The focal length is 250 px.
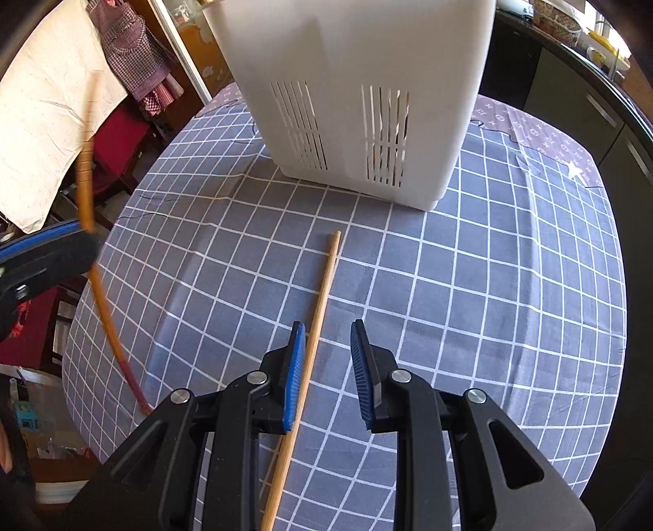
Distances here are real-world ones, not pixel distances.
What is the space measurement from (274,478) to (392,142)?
0.708ft

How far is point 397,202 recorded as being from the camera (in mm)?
177

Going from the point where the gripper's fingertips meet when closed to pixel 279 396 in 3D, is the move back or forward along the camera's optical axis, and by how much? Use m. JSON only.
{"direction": "back", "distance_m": 0.054}

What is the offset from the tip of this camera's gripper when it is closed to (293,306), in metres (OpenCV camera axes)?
(-0.021, -0.012, 0.034)

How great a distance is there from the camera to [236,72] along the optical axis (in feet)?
0.35

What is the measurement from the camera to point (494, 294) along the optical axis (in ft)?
0.47

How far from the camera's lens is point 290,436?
128 millimetres

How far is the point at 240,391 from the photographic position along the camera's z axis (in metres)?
0.07

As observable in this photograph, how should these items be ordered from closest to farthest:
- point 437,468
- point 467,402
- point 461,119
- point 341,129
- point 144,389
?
point 437,468, point 467,402, point 461,119, point 341,129, point 144,389

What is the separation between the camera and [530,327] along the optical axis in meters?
0.13

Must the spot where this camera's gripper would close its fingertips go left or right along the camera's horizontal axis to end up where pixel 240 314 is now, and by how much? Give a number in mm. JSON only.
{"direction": "left", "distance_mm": 60}

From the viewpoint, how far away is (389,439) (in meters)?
0.12

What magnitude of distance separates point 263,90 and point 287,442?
21.2 cm

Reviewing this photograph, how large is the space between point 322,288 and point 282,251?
0.141ft

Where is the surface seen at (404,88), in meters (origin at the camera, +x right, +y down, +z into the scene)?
(0.036, -0.082, 0.088)

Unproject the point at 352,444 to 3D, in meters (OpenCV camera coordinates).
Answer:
(0.017, 0.105, 0.124)

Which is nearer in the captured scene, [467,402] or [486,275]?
[467,402]

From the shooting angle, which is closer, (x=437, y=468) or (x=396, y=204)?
(x=437, y=468)

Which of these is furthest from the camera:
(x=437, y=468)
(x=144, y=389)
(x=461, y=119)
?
(x=144, y=389)

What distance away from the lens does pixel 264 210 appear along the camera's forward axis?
197 mm

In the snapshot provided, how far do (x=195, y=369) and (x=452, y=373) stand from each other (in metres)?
0.17

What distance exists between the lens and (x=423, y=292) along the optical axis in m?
0.15

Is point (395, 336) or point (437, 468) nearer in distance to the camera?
point (437, 468)

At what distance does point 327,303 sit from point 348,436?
0.283 feet

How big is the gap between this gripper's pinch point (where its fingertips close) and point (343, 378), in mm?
33

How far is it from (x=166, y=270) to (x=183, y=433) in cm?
18.0

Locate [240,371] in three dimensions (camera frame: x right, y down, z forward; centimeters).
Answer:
(-5.6, 6.8, 15.2)
